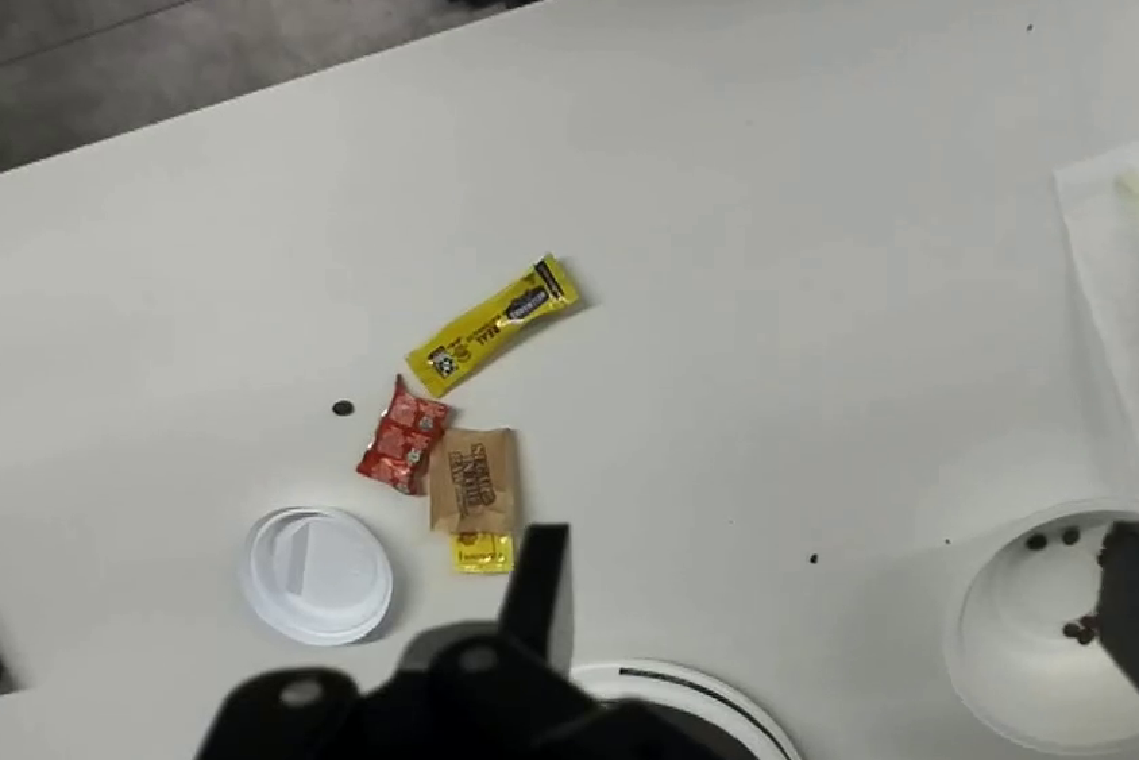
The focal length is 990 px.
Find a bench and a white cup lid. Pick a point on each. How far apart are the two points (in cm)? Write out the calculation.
Bench: at (784, 296), depth ≈ 52.5 cm
White cup lid: at (327, 577), depth ≈ 60.6 cm
Difference in the image plane ≈ 31.4 cm
Depth difference = 60.6 − 52.5 = 8.1 cm
Straight-line distance = √(difference in the image plane² + depth difference²) = √(31.4² + 8.1²) = 32.4 cm
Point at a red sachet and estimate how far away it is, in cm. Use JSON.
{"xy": [405, 439], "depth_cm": 56.4}
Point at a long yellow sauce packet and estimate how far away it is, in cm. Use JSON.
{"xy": [495, 328], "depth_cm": 53.5}
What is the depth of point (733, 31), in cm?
48.6
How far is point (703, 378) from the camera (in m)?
0.545
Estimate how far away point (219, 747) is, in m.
0.100
